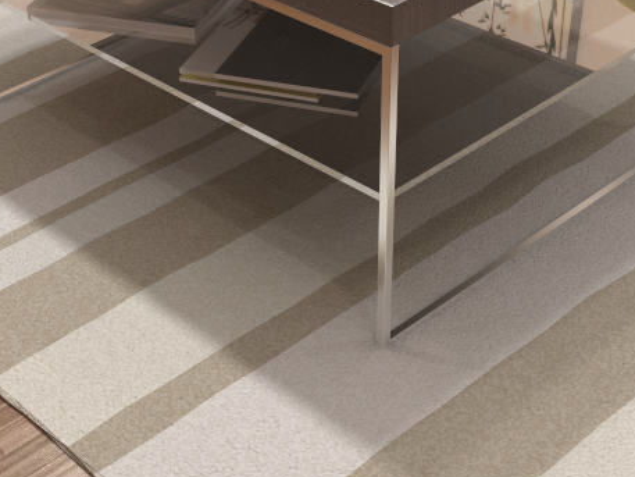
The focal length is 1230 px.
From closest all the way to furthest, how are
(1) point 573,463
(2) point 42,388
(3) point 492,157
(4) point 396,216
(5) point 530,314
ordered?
(1) point 573,463 < (2) point 42,388 < (5) point 530,314 < (4) point 396,216 < (3) point 492,157

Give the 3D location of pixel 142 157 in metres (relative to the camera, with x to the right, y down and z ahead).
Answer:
(-0.33, -0.15, 2.33)

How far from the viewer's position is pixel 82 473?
5.47 ft

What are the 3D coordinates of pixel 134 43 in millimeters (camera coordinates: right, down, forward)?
(-316, -334, 2129)

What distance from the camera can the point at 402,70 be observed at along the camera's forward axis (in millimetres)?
2025

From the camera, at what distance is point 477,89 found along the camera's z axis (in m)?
1.97

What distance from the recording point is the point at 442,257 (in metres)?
2.05

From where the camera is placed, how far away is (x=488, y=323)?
1.92m

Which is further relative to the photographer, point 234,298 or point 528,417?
point 234,298

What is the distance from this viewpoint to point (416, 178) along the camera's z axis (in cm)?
177

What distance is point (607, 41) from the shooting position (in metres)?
2.09

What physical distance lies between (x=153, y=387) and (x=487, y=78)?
72 centimetres

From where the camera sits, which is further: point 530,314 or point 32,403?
point 530,314

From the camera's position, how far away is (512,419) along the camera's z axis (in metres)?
1.74

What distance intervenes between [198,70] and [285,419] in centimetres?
62

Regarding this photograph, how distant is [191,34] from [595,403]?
3.05 feet

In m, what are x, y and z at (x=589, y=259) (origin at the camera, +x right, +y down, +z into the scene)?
(0.44, 0.04, 2.05)

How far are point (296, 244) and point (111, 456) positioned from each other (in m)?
0.56

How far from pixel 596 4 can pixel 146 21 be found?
30.6 inches

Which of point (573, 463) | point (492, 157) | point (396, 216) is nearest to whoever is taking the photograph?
point (573, 463)

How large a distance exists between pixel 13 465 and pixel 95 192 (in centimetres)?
68

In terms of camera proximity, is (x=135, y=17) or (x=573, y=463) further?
(x=135, y=17)

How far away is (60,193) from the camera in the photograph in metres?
2.23
